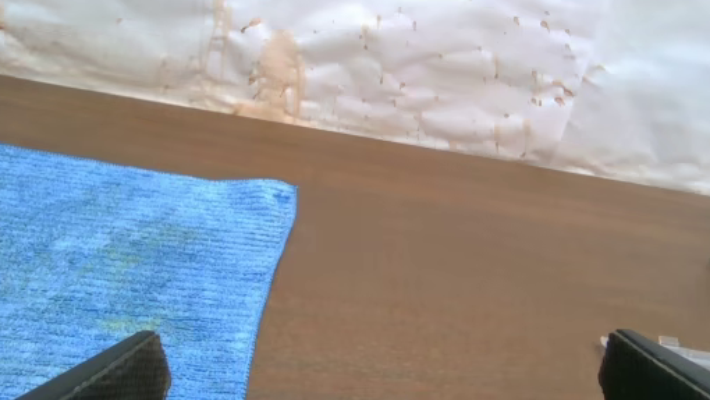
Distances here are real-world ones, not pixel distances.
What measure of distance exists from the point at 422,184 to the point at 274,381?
1.016 ft

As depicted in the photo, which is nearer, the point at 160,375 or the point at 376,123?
the point at 160,375

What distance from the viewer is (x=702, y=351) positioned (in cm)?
35.9

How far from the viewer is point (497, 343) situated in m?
0.335

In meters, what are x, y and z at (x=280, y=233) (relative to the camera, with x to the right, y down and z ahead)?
(-0.065, 0.029, 0.403)

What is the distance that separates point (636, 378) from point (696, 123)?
682 millimetres

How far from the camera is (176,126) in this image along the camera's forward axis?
1.840ft

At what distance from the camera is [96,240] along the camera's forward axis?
0.361m

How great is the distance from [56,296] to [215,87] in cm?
36.8

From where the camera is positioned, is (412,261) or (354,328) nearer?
(354,328)

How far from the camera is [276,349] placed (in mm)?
302

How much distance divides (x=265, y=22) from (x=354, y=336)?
1.367 ft

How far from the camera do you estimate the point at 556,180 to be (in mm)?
601

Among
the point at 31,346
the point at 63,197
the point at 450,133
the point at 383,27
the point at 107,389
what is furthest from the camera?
the point at 450,133

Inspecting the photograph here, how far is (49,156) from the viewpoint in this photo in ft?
1.478

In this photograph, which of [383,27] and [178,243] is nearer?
[178,243]

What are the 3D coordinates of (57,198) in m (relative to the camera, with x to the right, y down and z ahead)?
(-0.257, -0.001, 0.399)

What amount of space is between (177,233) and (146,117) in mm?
251

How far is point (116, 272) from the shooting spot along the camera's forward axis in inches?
13.21

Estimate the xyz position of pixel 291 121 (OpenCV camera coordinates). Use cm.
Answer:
(-8.7, -10.8, 62.6)

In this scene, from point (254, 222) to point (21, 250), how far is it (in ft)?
0.562

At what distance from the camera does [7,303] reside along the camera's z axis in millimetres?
299

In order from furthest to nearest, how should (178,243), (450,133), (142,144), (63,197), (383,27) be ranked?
(450,133) > (383,27) > (142,144) > (63,197) > (178,243)
